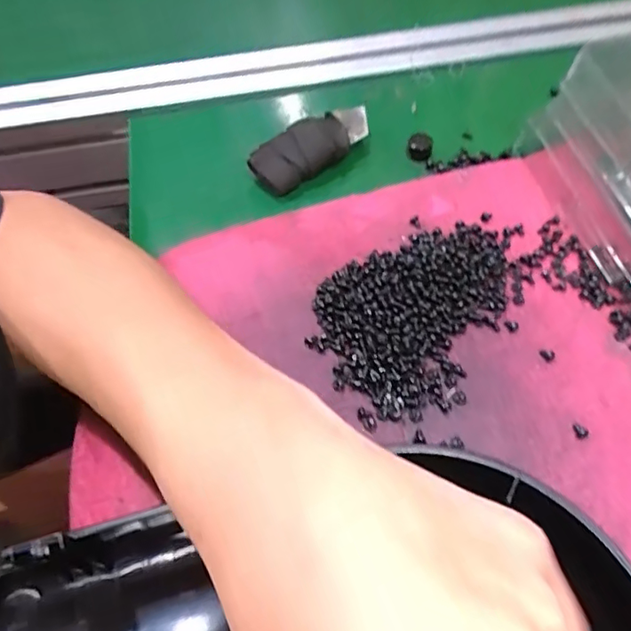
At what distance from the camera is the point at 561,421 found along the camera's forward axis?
23.3 centimetres

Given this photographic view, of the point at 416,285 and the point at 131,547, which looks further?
the point at 416,285

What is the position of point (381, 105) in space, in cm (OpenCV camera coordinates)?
(4.0, -12.9, 34.4)

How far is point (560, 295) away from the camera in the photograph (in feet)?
0.870

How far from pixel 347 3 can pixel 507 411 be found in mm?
904

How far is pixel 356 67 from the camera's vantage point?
0.373m

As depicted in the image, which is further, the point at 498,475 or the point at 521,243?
the point at 521,243

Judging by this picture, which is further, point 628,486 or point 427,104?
point 427,104

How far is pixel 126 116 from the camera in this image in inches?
14.09

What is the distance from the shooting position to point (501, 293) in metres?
0.262

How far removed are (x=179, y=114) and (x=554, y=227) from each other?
23.8 centimetres

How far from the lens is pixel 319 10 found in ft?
2.964

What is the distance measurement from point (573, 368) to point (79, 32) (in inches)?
16.96

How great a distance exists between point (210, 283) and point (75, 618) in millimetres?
145

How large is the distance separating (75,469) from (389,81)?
0.284 meters

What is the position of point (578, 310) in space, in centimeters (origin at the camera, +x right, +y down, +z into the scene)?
(12.2, -0.2, 26.1)

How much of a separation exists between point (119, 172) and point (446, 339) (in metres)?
0.274

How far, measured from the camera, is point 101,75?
378 millimetres

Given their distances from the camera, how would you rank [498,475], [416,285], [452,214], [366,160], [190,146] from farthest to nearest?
1. [190,146]
2. [366,160]
3. [452,214]
4. [416,285]
5. [498,475]

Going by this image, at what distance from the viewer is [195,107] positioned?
360 millimetres

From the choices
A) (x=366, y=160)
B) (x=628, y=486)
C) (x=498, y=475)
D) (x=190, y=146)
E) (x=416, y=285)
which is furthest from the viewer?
(x=190, y=146)

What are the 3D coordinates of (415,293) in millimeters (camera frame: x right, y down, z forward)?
(46, -10, 256)

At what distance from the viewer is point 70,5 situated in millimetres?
394
